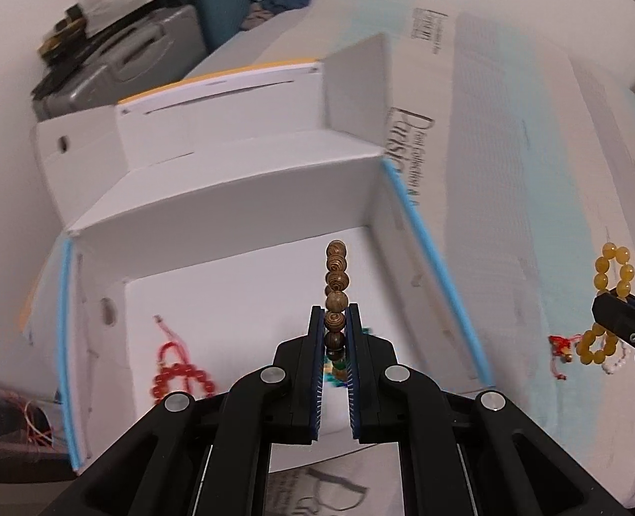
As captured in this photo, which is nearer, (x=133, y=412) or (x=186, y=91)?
(x=133, y=412)

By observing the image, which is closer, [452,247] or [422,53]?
[452,247]

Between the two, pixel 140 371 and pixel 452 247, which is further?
pixel 452 247

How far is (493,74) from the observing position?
1.941ft

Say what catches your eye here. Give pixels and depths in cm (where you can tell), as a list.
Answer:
- open white cardboard box (256, 215): 31.4 cm
- red bead bracelet (181, 376)
- brown wooden bead bracelet (337, 281)

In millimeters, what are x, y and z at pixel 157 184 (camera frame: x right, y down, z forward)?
(-174, -77, 294)

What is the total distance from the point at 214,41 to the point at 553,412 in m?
1.109

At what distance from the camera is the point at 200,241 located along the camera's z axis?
325 mm

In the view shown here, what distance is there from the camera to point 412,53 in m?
0.621

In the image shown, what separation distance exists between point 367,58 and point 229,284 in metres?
0.294

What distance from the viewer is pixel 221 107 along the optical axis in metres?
0.423

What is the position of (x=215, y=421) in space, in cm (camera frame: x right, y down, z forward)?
(-2.6, 4.1, 6.6)

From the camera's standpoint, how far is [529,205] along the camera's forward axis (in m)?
0.404

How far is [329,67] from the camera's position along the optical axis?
401mm

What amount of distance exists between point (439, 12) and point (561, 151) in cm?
62.4

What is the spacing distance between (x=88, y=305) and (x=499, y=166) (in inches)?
24.25

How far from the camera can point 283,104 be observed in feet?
1.459

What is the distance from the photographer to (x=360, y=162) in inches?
11.24
